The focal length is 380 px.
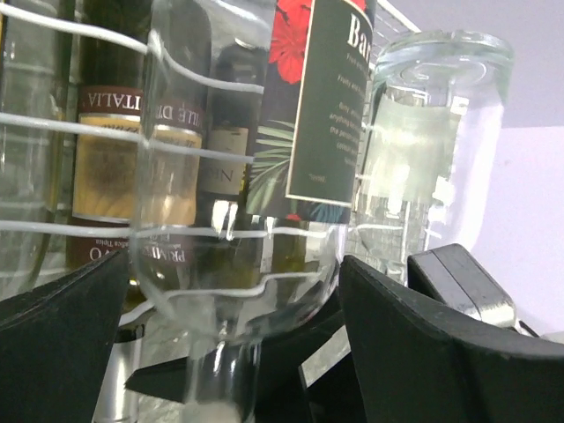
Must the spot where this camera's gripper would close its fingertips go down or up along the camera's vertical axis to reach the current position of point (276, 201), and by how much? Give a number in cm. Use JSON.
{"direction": "up", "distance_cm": 2.2}

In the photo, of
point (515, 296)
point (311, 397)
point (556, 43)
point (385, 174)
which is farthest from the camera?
point (515, 296)

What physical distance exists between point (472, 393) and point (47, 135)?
0.183 m

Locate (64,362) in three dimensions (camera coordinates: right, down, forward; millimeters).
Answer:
(-55, 39, 92)

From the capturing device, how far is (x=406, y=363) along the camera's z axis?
0.296 feet

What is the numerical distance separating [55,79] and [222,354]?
149 mm

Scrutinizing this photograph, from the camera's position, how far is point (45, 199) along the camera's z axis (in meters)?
0.178

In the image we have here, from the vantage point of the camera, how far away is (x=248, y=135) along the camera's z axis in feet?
0.411

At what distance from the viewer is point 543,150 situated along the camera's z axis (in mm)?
671

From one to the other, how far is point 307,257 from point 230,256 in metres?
0.027

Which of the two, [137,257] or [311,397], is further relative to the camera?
[311,397]

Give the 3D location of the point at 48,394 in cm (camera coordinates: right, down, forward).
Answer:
(-5.5, 4.3, 8.4)

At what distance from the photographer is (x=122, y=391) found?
0.778 ft

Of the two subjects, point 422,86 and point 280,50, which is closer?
point 280,50

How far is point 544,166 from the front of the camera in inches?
26.25

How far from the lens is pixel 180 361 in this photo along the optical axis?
19.5 cm

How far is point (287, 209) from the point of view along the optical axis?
0.420 ft

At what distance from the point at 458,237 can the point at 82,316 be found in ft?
0.888

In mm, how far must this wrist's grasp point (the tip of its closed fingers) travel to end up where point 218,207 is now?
28

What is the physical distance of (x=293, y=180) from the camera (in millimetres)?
127

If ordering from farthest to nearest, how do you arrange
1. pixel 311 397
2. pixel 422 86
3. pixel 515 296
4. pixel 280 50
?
pixel 515 296 > pixel 422 86 > pixel 311 397 > pixel 280 50

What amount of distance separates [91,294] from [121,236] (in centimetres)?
10.3

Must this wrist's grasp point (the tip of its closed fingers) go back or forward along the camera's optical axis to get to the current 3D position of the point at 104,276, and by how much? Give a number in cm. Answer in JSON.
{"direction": "back", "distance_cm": 3.0}

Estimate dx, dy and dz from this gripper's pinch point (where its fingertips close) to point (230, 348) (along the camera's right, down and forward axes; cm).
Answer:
(-0.2, 3.7, 0.5)

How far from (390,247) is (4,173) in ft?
0.940

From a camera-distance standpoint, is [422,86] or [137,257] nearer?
[137,257]

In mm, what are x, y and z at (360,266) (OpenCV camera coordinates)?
(26, 19, 131)
